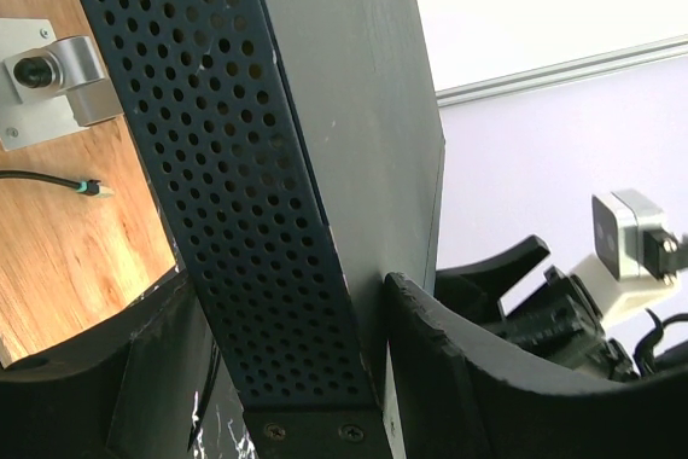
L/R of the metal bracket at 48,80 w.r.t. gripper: Left
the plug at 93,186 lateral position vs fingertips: 19.2 centimeters to the left
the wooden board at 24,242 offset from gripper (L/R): 21.8 centimeters to the left
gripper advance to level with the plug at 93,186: 21.9 centimeters
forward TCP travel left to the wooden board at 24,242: 14.2 centimeters
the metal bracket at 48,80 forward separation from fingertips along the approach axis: 23.0 centimeters
